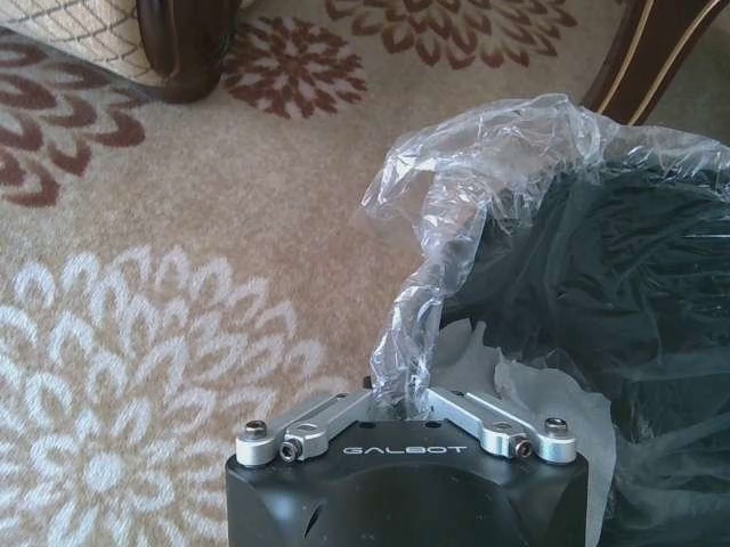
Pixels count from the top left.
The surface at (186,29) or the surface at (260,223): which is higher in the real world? The surface at (186,29) is higher.
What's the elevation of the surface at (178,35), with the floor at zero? It's 0.122 metres up.
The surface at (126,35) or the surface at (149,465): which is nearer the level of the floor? It's the surface at (149,465).
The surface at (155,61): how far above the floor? It's 0.097 metres up.
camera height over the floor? It's 0.455 metres up.
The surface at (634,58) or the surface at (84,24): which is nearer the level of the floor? It's the surface at (84,24).
